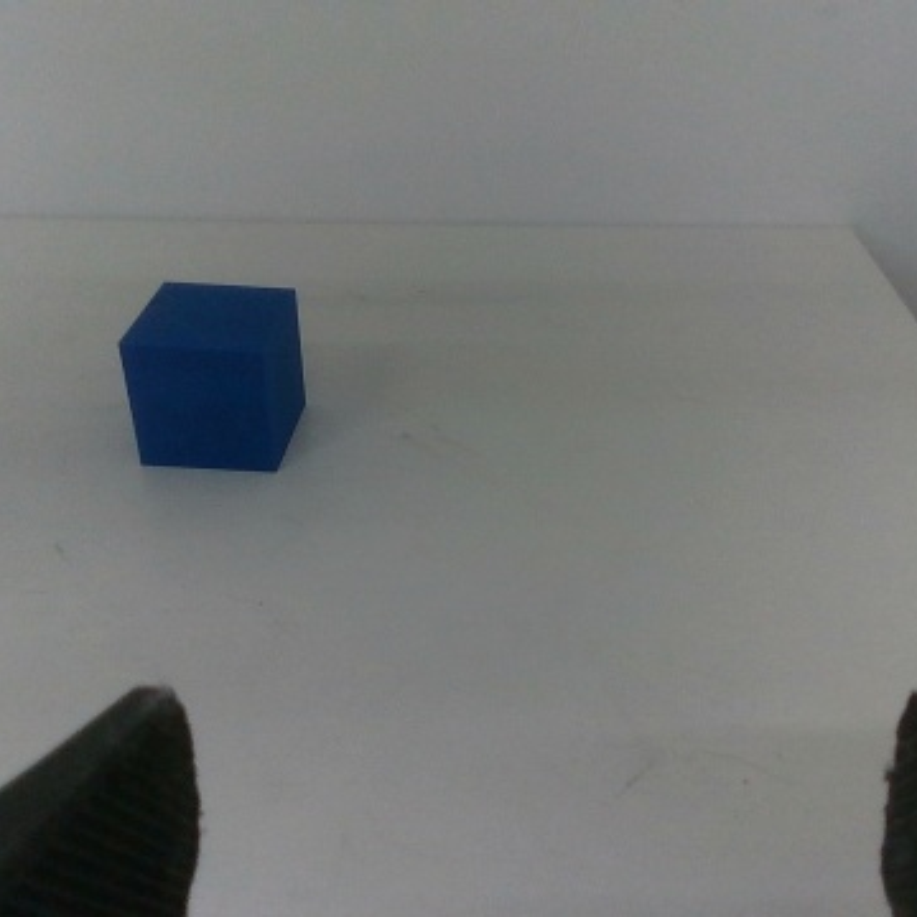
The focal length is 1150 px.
Could you tell me the width of the blue cube at pixel (212, 340)?
About 0.066m
distance camera the blue cube at pixel (212, 340)
About 0.405m
